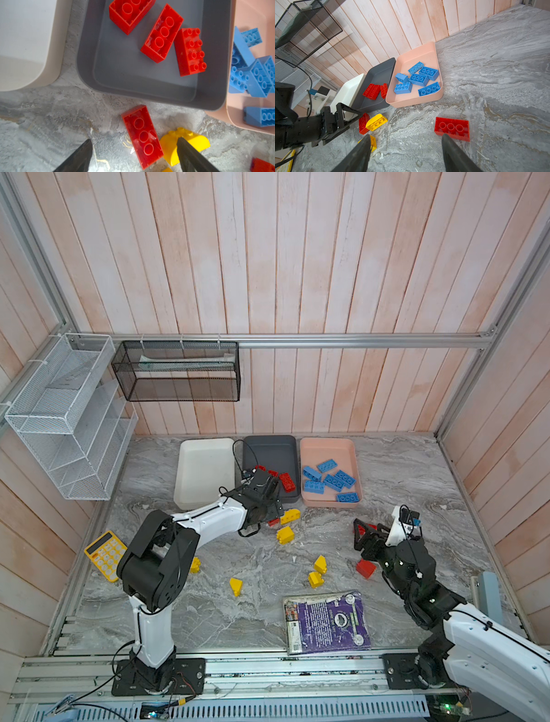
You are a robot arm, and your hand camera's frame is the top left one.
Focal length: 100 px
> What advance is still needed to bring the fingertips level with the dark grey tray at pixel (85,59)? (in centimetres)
4.2
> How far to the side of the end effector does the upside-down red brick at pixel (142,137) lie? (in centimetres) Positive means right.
1.1
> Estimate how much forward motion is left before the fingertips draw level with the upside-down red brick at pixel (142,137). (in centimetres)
2.1
